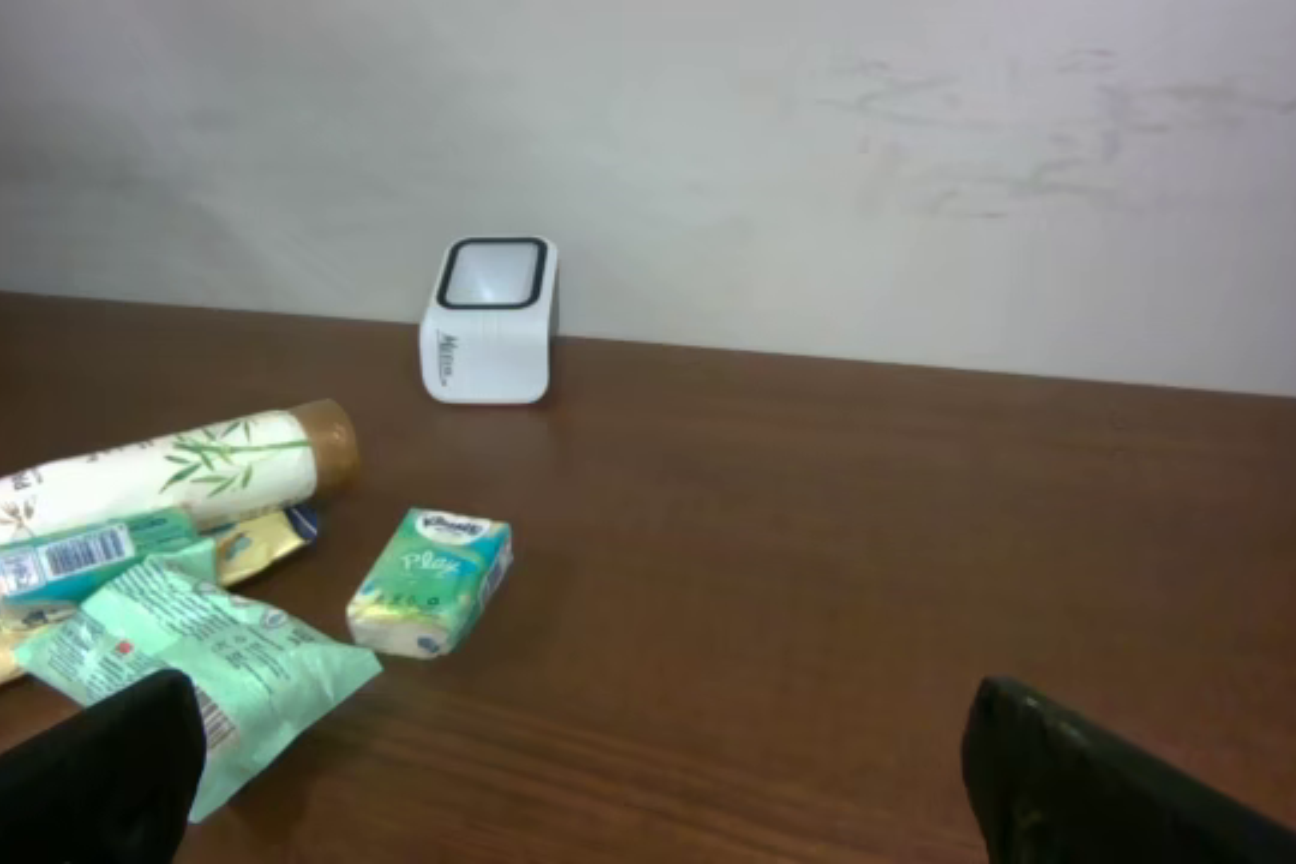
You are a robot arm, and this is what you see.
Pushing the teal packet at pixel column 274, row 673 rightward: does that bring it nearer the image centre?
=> yes
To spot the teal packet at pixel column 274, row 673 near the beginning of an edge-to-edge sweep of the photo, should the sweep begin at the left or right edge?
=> left
